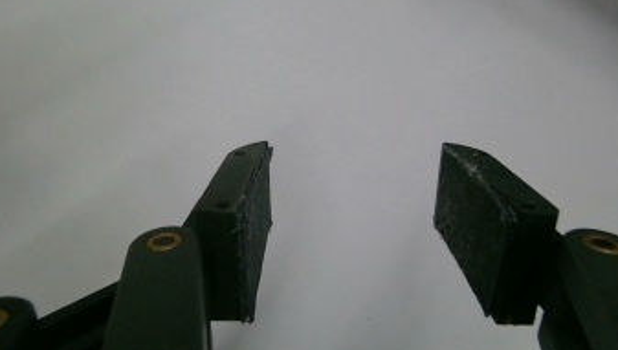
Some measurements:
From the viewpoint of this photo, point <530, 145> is 22 centimetres away.
